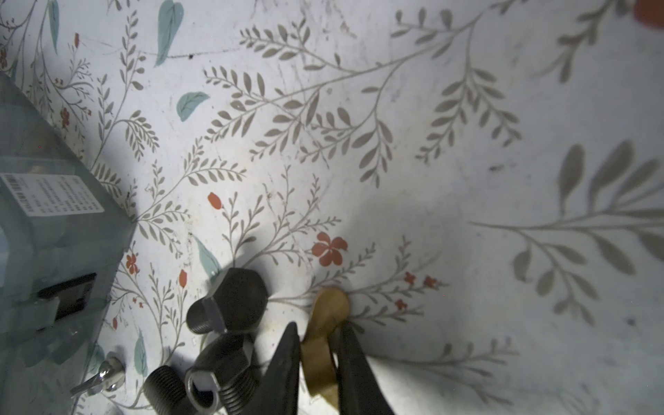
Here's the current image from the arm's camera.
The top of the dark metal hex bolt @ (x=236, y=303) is 0.9 in above the table.
